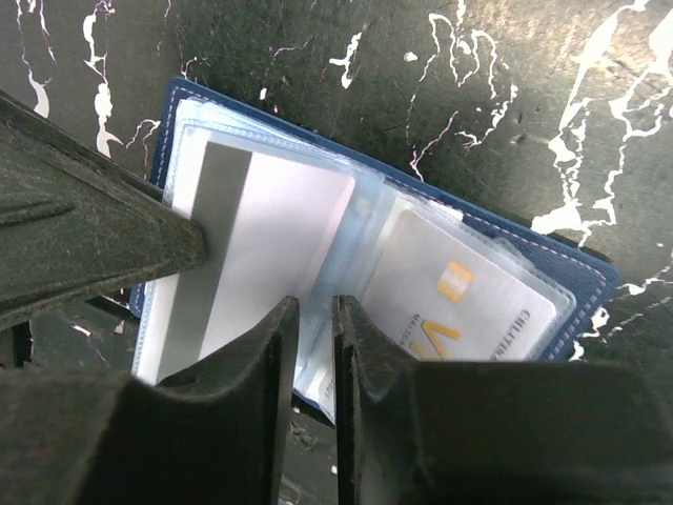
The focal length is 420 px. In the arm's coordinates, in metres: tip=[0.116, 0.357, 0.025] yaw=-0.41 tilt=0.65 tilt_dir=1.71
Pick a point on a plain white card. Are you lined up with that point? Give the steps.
Plain white card: pixel (279, 237)
Spot straight below the gripper: (314, 303)
Error right in the picture: about -0.006 m
Error up in the picture: about 0.028 m
Picture right, in the arm's axes = (cos(yaw), sin(yaw)) = (cos(-0.41), sin(-0.41)) = (0.917, -0.399)
Picture up, in the arm's axes = (-sin(yaw), cos(yaw)) = (0.399, 0.917)
Move = error right * picture right + error up * picture up = -0.006 * (0.917, -0.399) + 0.028 * (0.399, 0.917) = (0.006, 0.028) m
Goal = tip + move = (0.116, 0.357) + (0.006, 0.028) = (0.122, 0.385) m
Distance to move = sqrt(0.006^2 + 0.028^2) = 0.029 m
Lined up (within 0.02 m)? 0.029 >= 0.02, so no
